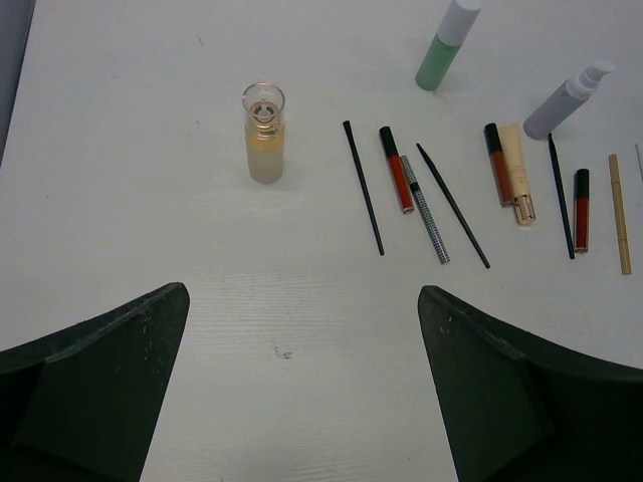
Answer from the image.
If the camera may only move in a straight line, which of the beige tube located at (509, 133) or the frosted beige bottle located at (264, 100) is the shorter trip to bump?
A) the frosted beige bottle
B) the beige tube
A
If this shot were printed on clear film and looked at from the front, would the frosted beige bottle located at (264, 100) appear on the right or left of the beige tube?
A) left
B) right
A
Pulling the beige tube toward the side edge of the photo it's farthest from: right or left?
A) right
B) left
B
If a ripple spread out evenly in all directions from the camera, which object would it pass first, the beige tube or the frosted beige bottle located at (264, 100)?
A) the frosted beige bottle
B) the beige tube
A
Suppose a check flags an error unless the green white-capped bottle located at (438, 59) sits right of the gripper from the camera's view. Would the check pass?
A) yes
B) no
A
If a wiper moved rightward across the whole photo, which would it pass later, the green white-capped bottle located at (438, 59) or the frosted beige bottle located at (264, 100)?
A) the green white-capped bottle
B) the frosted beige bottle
A
